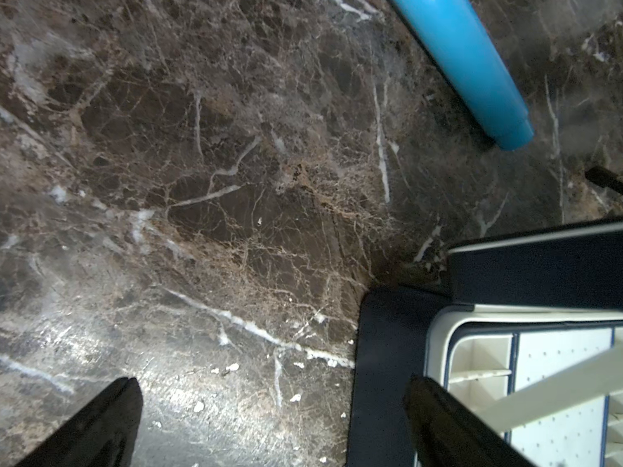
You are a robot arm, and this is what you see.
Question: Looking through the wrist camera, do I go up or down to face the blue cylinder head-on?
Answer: up

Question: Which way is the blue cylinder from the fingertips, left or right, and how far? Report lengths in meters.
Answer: right: 0.146 meters

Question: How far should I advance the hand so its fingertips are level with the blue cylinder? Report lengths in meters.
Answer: approx. 0.182 meters

